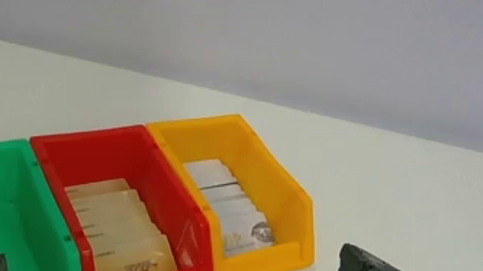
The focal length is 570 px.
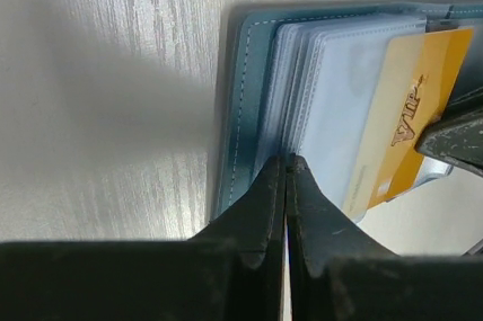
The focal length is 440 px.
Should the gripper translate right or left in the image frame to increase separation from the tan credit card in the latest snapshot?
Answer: Left.
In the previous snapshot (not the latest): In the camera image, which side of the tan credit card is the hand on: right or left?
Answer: Right.
